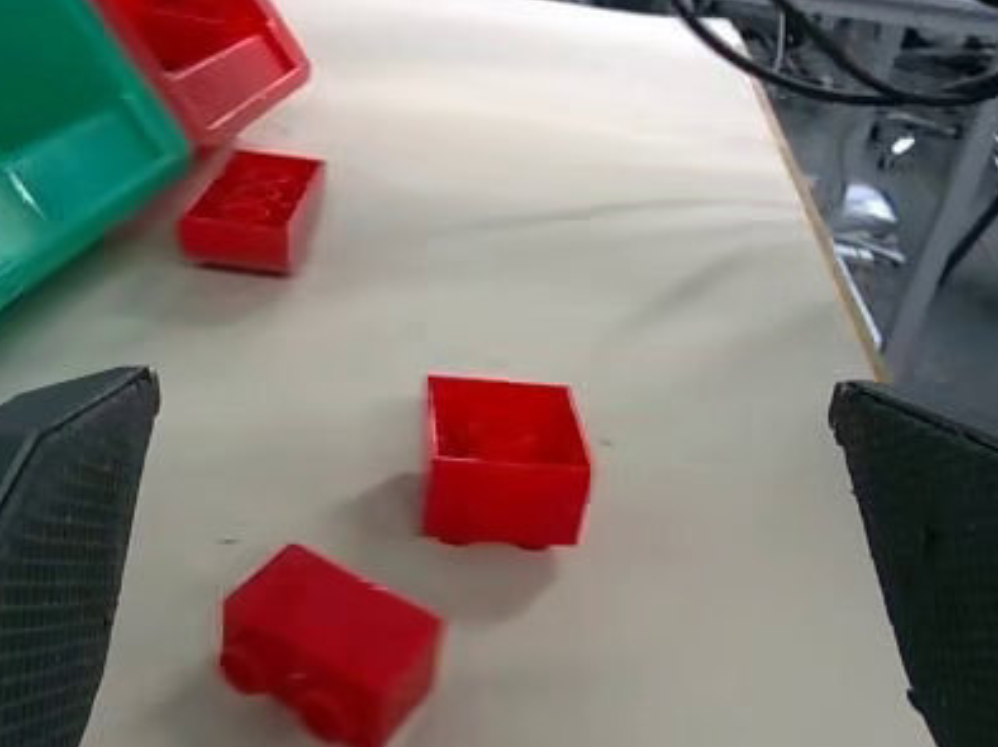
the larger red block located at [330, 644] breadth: 1.0 inches
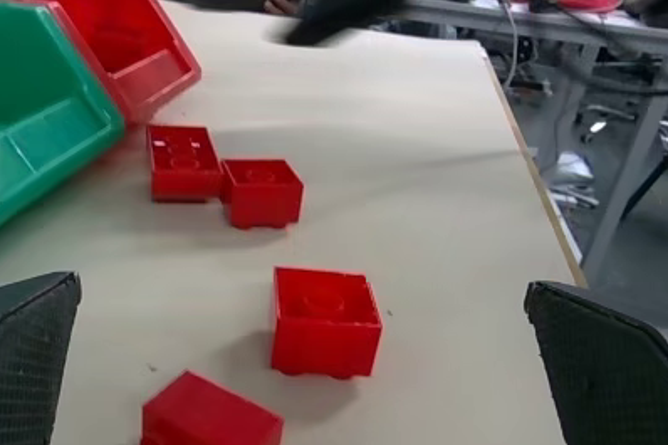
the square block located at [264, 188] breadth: 1.4 inches
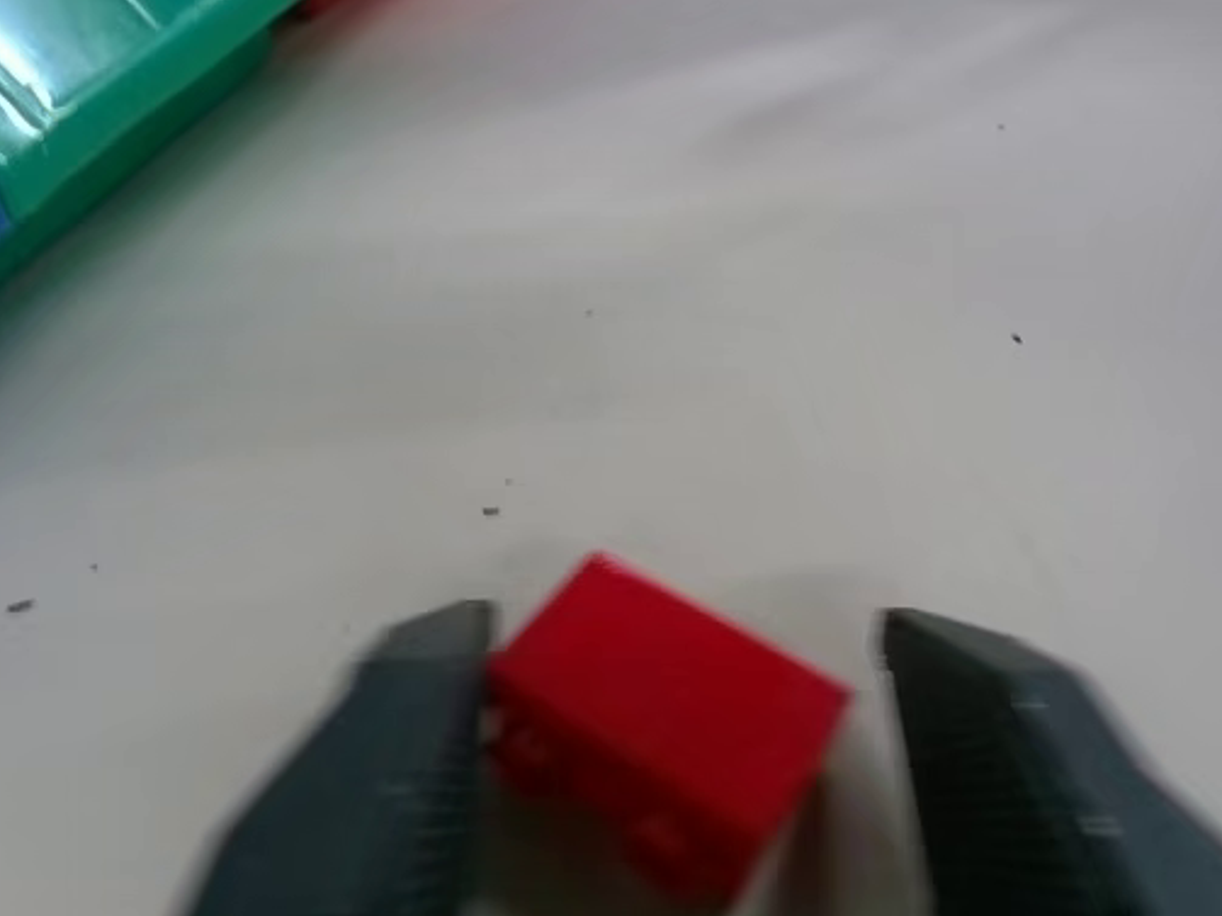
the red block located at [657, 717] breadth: 1.3 inches
